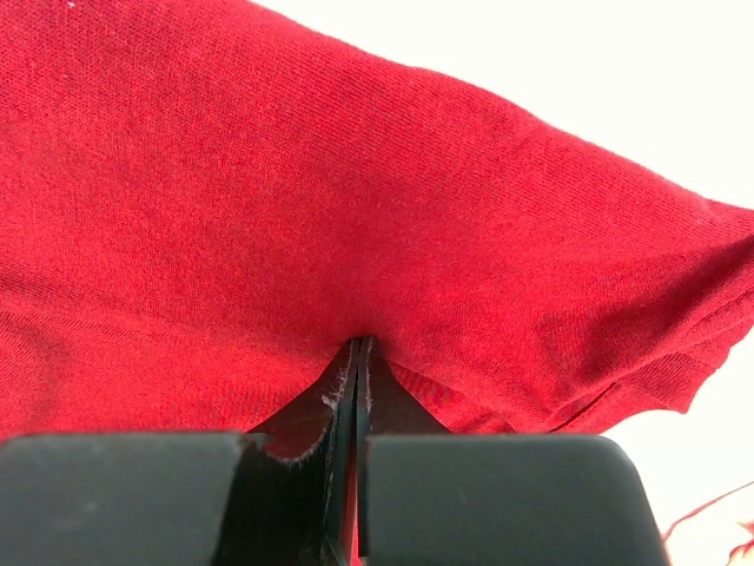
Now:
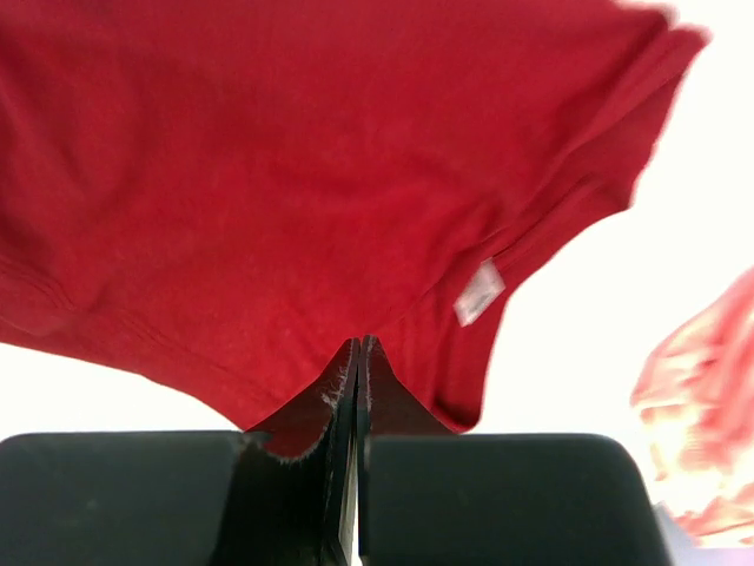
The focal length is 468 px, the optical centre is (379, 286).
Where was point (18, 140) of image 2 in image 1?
out of view
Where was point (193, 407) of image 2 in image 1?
out of view
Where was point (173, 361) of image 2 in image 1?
hidden
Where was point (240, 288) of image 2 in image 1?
hidden
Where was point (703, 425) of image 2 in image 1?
out of view
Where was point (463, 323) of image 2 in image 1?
hidden
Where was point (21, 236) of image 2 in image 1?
out of view
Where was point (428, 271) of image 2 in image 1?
hidden
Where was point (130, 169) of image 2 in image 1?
[38, 400]
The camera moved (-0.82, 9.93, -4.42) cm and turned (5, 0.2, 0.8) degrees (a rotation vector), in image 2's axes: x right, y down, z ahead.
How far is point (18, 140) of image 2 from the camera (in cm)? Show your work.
Match in image 1: out of view, so can't triangulate
Depth: about 17.8 cm
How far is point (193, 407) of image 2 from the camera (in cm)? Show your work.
Match in image 1: out of view, so can't triangulate
Depth: about 26.1 cm
